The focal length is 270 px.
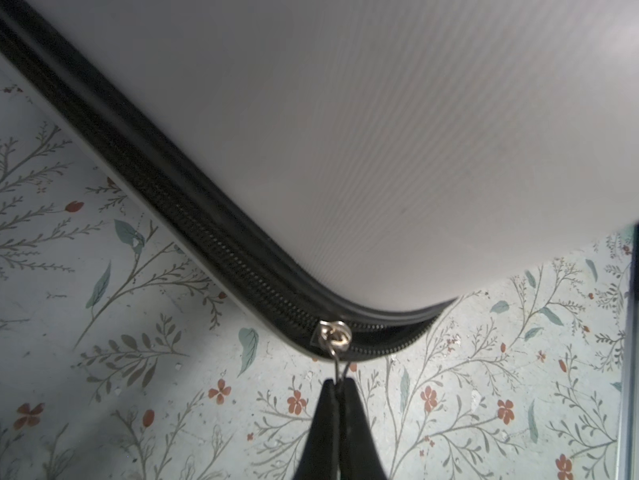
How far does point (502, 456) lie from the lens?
202 mm

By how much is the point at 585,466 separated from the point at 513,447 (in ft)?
0.250

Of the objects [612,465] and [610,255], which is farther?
[610,255]

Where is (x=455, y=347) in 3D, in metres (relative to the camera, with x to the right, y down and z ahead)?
(0.119, 0.087, 0.226)

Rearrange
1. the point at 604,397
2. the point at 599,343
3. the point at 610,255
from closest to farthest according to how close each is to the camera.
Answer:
the point at 604,397 → the point at 599,343 → the point at 610,255

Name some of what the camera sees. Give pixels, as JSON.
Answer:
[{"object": "silver slider", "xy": [333, 334]}, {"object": "black zipper", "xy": [152, 174]}]

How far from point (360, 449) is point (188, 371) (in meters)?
0.149

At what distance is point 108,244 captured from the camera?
0.192 m

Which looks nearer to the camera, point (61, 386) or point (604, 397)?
point (61, 386)

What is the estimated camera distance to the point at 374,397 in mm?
195

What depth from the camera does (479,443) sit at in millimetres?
201

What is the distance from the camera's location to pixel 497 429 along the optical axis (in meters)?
0.208

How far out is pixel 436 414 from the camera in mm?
201

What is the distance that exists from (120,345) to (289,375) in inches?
4.15

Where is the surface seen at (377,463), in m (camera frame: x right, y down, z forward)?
(0.013, 0.047, 0.059)

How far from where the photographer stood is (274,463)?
16.8 cm

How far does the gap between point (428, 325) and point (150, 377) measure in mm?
166

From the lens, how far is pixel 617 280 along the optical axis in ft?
1.024
